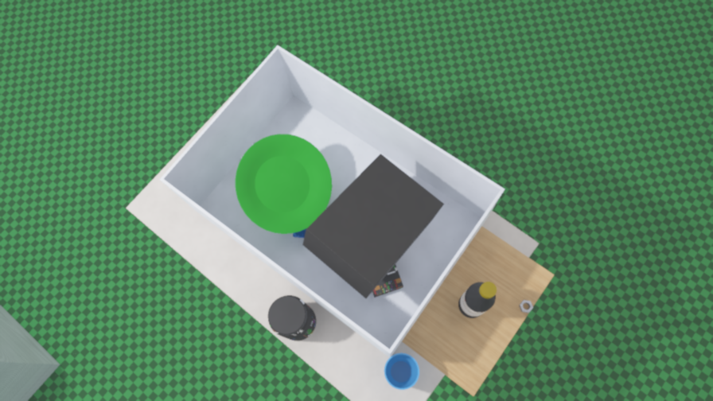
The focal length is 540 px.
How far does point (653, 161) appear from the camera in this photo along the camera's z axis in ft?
6.55

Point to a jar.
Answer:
[291,318]

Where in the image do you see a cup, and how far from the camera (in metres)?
[401,371], 1.214 metres

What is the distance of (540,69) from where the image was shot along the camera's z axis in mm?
2139

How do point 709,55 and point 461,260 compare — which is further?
point 709,55

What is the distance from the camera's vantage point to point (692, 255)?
1.88 meters

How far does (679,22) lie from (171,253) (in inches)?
85.37

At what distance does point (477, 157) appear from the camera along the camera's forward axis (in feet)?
6.70

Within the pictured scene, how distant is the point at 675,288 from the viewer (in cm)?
185.2

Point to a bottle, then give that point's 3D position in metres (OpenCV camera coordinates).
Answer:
(477, 299), at (0.242, 0.197, 1.085)

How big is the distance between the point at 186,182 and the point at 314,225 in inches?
14.17

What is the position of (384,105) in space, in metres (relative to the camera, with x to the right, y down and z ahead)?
(0.110, -0.372, 2.130)

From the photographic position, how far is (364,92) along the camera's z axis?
215.2 centimetres

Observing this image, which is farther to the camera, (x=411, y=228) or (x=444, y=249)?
(x=444, y=249)

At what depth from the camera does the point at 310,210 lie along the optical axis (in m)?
1.27

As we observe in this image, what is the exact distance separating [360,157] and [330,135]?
0.325 feet

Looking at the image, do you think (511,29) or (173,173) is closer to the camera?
(173,173)

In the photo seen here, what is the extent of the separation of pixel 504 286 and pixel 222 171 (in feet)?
2.41

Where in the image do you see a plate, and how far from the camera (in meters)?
[283,183], 1.259 meters

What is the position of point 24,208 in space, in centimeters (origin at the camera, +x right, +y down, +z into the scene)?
(-126.9, 3.2, 208.1)

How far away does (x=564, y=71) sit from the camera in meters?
2.13
